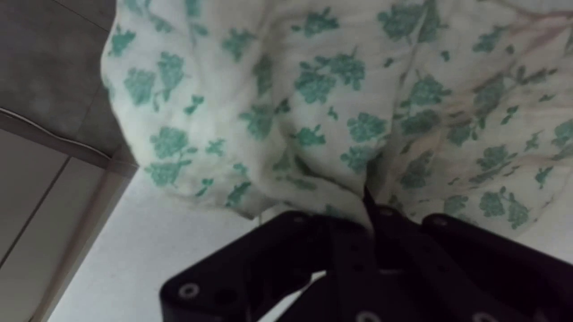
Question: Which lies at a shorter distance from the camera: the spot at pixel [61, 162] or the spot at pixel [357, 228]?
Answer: The spot at pixel [357, 228].

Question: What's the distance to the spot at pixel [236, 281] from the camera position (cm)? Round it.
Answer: Approximately 9 cm.

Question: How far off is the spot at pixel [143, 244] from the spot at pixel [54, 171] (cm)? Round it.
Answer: Approximately 103 cm.

